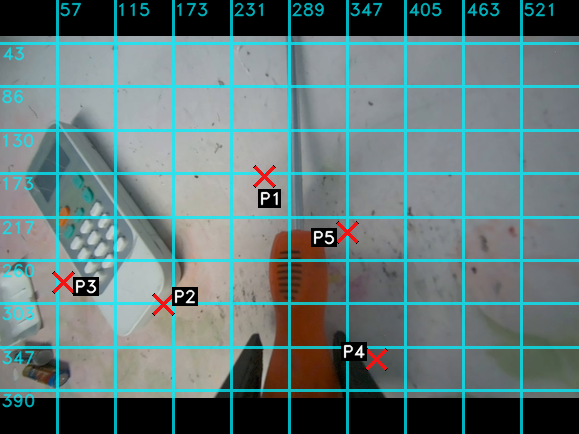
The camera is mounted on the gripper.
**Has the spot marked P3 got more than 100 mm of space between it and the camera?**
Yes

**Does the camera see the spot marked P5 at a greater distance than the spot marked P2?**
No

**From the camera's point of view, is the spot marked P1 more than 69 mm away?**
Yes

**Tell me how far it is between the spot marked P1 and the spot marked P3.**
188 mm

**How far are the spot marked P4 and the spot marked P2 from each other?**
126 mm

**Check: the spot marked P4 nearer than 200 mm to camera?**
Yes

